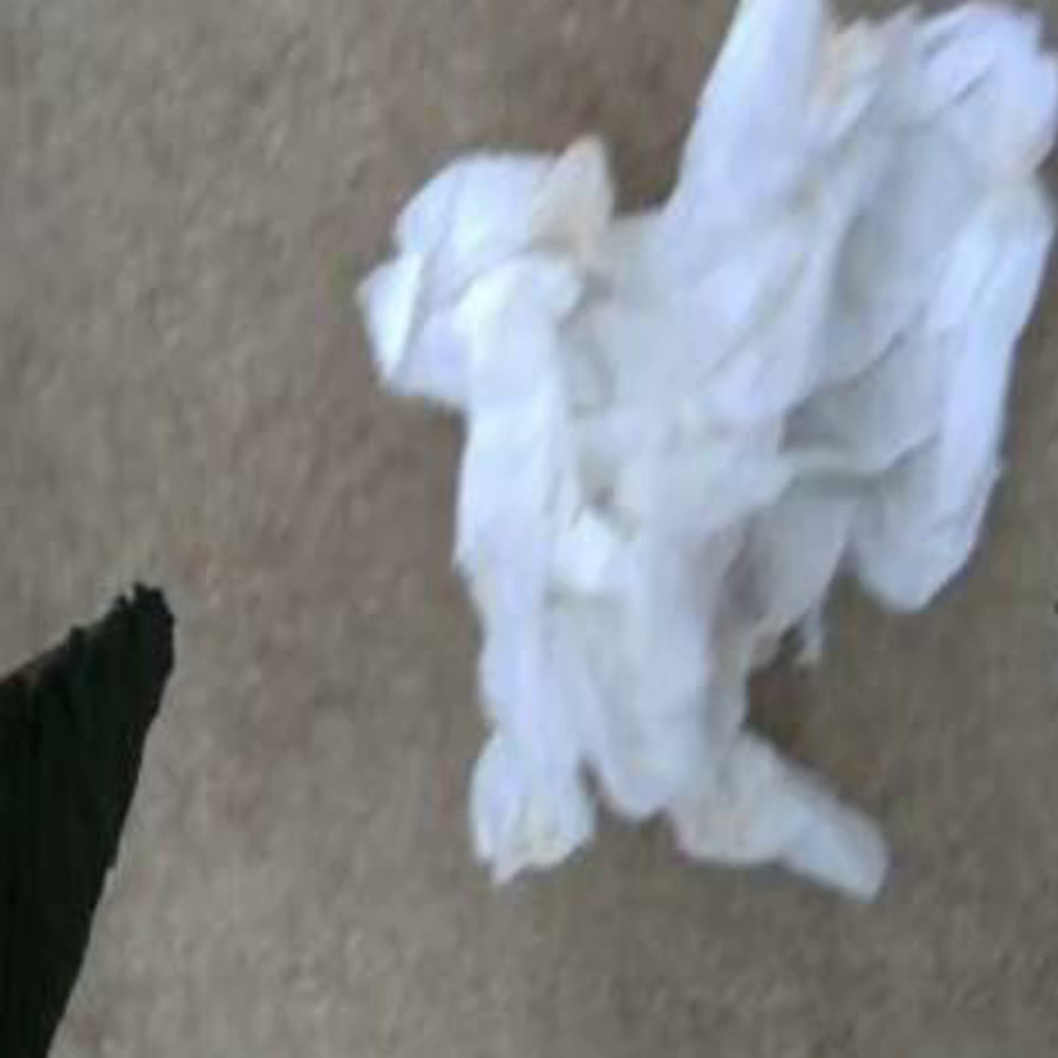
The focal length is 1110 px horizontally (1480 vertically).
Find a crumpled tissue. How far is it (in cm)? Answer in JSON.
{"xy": [714, 404], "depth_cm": 13.6}
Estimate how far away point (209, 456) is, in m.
0.18
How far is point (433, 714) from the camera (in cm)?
17.6
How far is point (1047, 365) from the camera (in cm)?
14.8
